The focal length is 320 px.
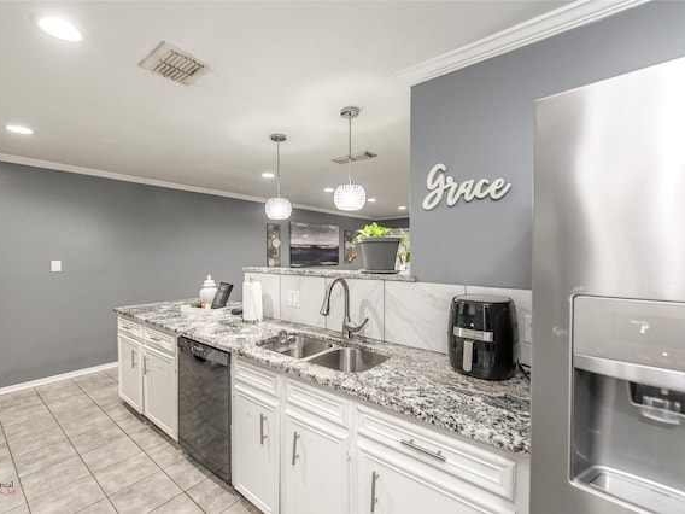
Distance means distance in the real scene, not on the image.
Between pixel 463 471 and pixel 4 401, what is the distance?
4.19 metres

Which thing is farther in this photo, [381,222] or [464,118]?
[381,222]

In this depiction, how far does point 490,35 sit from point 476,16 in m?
0.17

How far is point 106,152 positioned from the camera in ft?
10.1

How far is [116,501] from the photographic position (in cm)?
178

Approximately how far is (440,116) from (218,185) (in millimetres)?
3838

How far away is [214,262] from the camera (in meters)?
5.11

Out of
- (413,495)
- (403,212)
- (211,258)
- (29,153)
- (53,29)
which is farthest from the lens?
(403,212)

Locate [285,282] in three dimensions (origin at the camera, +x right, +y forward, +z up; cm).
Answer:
(-46, 251, -21)

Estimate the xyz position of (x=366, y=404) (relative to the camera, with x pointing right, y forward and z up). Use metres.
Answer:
(0.09, 1.25, -0.58)

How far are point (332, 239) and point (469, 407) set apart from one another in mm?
6463

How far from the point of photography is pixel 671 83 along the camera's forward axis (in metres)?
0.61

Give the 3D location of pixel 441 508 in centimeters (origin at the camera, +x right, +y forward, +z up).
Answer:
(33, 107, -84)

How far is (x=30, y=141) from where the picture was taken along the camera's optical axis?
2.74m

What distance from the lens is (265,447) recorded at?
1601 mm

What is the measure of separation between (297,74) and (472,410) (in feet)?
6.11

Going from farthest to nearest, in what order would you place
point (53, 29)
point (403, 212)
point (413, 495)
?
point (403, 212) → point (53, 29) → point (413, 495)

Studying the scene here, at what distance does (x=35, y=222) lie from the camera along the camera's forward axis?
3.28m

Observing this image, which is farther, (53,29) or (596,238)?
(53,29)

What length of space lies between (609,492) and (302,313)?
1893mm

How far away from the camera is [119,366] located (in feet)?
9.18

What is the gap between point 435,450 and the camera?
108 centimetres
